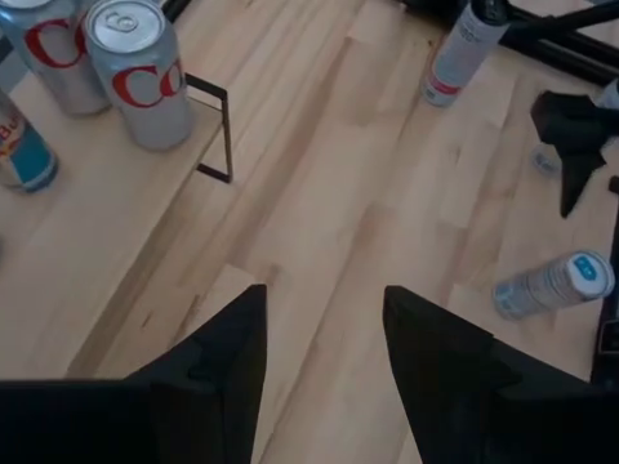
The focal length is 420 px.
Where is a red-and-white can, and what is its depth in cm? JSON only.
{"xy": [481, 25], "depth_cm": 49.5}
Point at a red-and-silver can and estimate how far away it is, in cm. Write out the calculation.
Position in the image: (132, 36)
Edge pixels: (102, 82), (181, 65)
Size in the image = √((181 − 102)² + (82 − 65)²) = 81 px
Actual size ≈ 5.9 cm
Depth = focal length × actual size / size in the image = 420 × 5.9 / 81 = 30.6 cm
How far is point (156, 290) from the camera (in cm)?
49.6
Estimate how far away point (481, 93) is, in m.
0.656
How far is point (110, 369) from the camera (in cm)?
46.1
